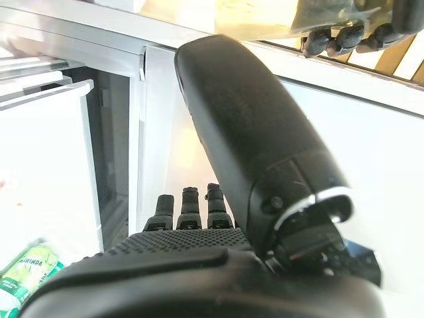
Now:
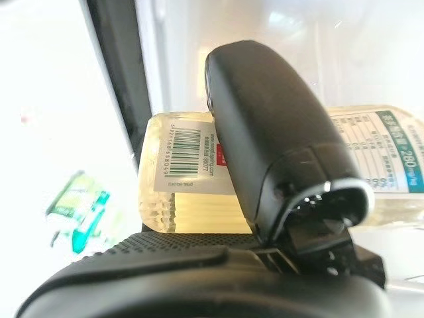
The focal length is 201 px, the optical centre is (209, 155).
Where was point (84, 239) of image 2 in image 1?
hidden
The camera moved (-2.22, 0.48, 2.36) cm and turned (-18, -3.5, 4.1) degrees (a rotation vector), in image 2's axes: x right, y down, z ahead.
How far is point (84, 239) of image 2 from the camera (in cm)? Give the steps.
Same point in image 1: hidden, so can't triangulate
Depth by eye: about 49.7 cm
